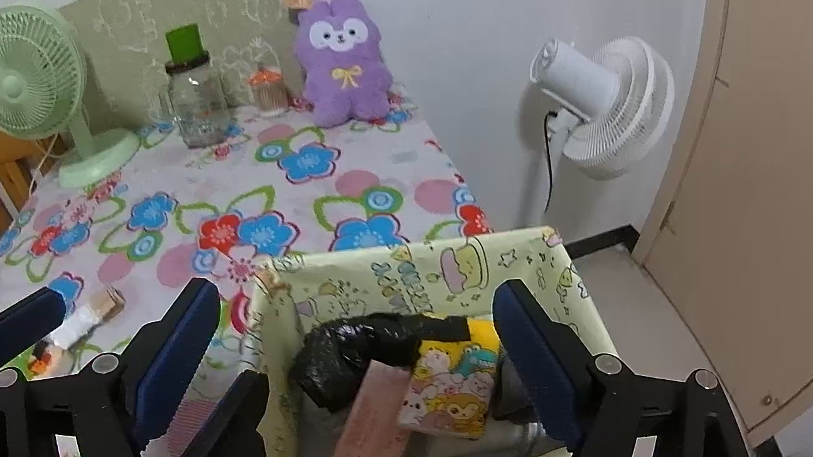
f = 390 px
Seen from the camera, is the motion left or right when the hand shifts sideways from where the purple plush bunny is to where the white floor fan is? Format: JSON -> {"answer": "right"}
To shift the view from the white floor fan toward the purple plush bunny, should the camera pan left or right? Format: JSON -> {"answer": "left"}
